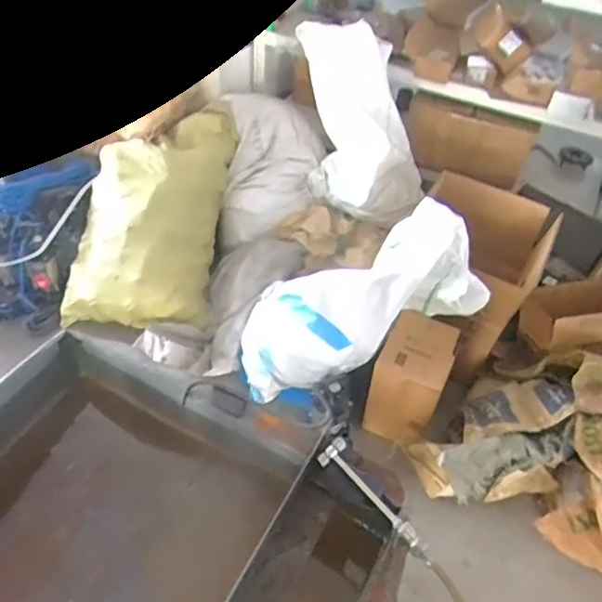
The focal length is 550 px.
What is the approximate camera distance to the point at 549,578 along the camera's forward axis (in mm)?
1259

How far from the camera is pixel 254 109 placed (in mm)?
1920

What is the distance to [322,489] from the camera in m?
0.66

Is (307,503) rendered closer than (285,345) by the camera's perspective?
Yes

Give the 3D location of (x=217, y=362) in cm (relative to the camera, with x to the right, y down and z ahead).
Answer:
(-25.2, 18.7, 166.4)

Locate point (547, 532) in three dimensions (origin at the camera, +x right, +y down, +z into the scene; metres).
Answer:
(0.621, 0.583, 1.380)

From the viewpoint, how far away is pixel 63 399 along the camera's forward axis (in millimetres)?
943

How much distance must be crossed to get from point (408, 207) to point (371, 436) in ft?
2.35

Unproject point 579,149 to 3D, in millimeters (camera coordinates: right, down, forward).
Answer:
(1058, -578, 2086)

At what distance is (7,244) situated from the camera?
167.4cm

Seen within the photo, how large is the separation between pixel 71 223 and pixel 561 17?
5.188 feet

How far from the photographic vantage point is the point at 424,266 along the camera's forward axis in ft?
4.06

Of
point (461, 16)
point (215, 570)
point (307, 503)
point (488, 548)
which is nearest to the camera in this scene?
point (307, 503)

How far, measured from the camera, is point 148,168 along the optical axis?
5.556ft

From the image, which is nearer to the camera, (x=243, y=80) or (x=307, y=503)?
(x=307, y=503)

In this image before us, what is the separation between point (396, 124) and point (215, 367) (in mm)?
925

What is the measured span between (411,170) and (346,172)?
0.681 ft

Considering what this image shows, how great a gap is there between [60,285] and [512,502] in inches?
57.57

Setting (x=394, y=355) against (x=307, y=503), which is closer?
(x=307, y=503)

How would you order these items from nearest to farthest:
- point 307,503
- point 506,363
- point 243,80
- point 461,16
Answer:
1. point 307,503
2. point 506,363
3. point 461,16
4. point 243,80

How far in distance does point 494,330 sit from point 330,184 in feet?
2.30

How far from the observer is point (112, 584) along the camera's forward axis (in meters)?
0.73

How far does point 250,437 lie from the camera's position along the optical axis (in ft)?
2.39
